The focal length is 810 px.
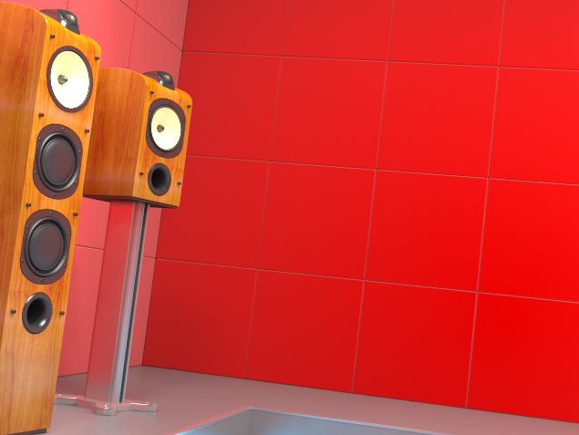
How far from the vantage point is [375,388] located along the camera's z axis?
11.5 ft

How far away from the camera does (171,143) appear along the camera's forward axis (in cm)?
258

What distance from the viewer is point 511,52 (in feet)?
11.6

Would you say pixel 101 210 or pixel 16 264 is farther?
pixel 101 210

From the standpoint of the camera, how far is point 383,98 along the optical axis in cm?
365

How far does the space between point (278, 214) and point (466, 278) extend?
898mm

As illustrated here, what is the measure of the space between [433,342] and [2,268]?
205cm

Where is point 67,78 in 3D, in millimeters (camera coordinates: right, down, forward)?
(-552, -346, 2074)

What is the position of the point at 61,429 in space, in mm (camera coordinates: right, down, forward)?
(-585, 545, 2120)

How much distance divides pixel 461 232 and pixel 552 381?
74cm

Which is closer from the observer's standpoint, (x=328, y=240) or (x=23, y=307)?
(x=23, y=307)

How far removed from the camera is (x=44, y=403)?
203 cm

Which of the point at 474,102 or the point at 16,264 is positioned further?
the point at 474,102

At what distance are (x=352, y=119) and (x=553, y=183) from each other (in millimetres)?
940

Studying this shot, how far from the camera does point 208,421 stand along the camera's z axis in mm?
2427

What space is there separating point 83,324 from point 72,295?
0.16 m

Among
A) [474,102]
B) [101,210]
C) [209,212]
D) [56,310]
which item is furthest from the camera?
[209,212]

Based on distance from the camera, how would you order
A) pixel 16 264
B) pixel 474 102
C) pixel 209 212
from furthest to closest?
pixel 209 212 > pixel 474 102 > pixel 16 264

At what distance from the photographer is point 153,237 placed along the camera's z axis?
3807mm

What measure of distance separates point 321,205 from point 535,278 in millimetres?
998

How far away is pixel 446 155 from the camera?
355 cm

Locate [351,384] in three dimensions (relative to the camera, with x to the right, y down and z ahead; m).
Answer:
(0.27, 0.73, 3.54)

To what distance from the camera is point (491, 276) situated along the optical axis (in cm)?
343
